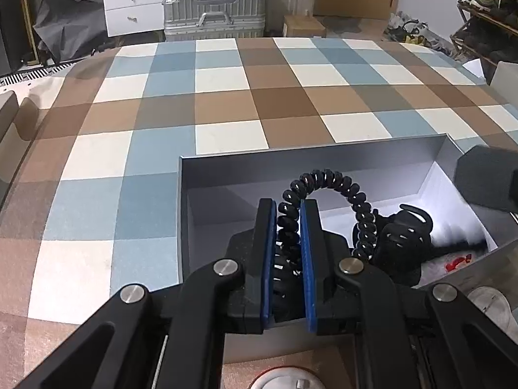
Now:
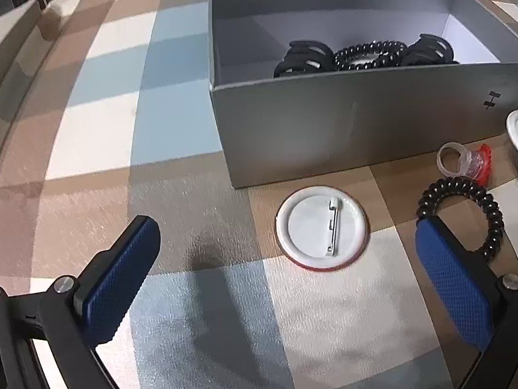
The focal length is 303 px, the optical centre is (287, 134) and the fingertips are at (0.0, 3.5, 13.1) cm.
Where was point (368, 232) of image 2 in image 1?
out of view
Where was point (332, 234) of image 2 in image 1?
out of view
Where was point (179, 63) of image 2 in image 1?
[152, 210]
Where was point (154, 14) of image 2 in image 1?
[130, 134]
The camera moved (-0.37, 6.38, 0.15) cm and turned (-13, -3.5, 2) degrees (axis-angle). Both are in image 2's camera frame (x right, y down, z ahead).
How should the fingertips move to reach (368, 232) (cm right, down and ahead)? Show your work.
Same point in image 1: out of view, so can't triangulate
Estimated depth ≈ 13.1 cm
Right of the camera ≈ 3.7 cm
Down from the camera ≈ 4.5 cm
Offset = (right, down, depth) - fingertips = (3.7, 4.5, 13.1) - (0.0, 3.5, 13.1) = (3.7, 1.0, 0.0) cm
Would closing now pinch that exact spot? maybe
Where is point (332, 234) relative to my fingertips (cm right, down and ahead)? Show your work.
Same point in image 1: out of view, so can't triangulate
Estimated depth ≈ 12.8 cm
Right of the camera ≈ 2.0 cm
Down from the camera ≈ 4.4 cm
Offset = (right, down, depth) - fingertips = (2.0, 4.4, 12.8) - (0.0, 3.5, 13.1) = (2.0, 0.9, -0.3) cm
Would closing now pinch that exact spot? maybe
